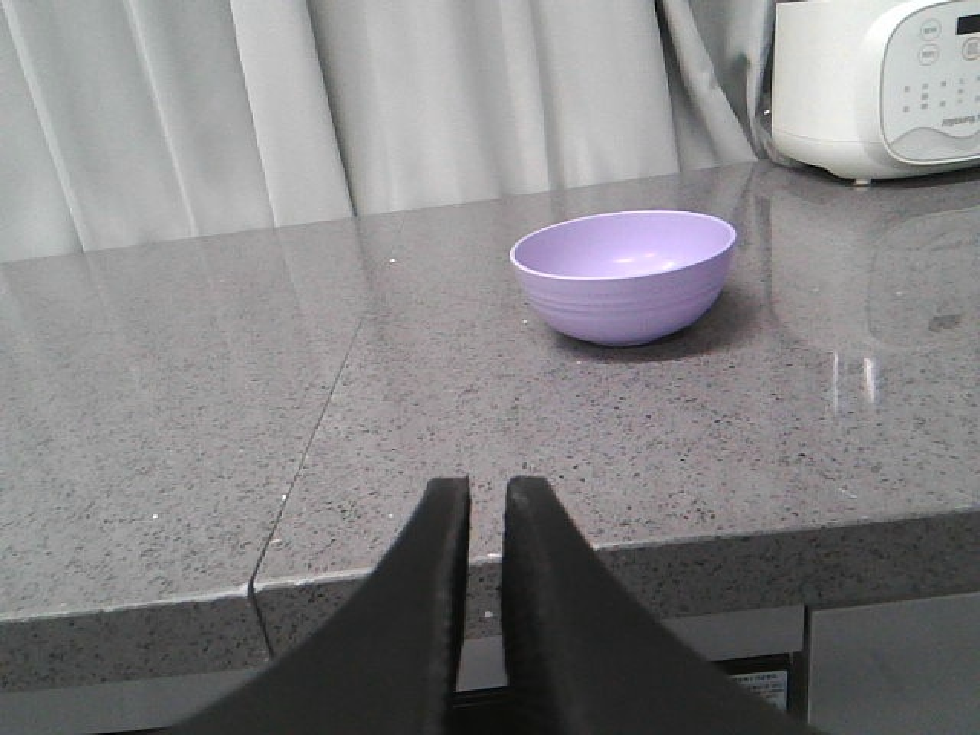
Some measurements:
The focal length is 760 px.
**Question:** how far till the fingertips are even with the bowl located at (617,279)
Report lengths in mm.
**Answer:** Estimated 282 mm.

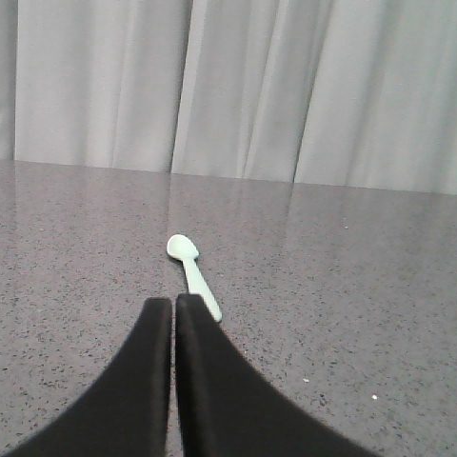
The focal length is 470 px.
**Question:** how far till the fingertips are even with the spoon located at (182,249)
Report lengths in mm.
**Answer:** Estimated 330 mm.

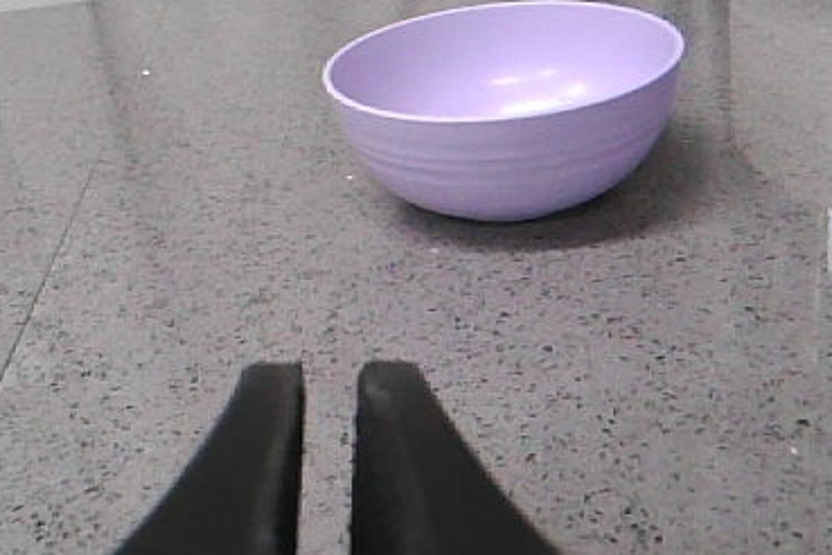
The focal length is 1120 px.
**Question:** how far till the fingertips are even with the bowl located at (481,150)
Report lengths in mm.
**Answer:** Estimated 244 mm.

